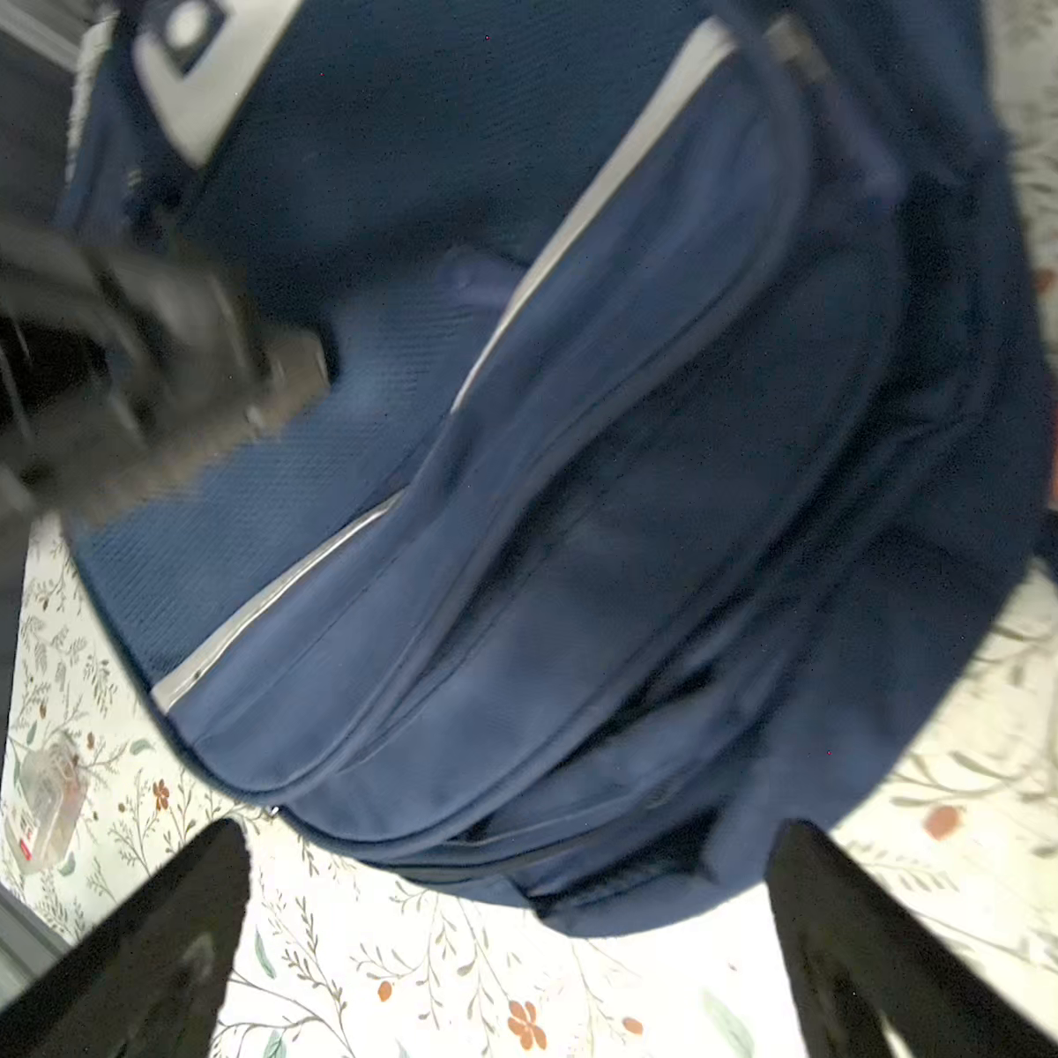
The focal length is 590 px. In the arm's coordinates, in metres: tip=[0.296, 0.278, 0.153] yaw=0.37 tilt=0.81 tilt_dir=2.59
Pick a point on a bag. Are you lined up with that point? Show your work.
Bag: pixel (569, 619)
Spot straight below the gripper: (650, 760)
Error right in the image ≈ -0.015 m
Error up in the image ≈ 0.034 m
Image right, in the arm's axes = (cos(yaw), sin(yaw)) = (cos(0.37), sin(0.37)) = (0.932, 0.362)
Image up, in the arm's axes = (-sin(yaw), cos(yaw)) = (-0.362, 0.932)
Move = error right × image right + error up × image up = -0.015 × (0.932, 0.362) + 0.034 × (-0.362, 0.932) = (-0.026, 0.026) m
Target = tip + move = (0.296, 0.278) + (-0.026, 0.026) = (0.270, 0.304) m
Length of the move = √((-0.026)² + 0.026²) = 0.037 m
Lined up (within 0.02 m)? 0.037 ≥ 0.02, so no
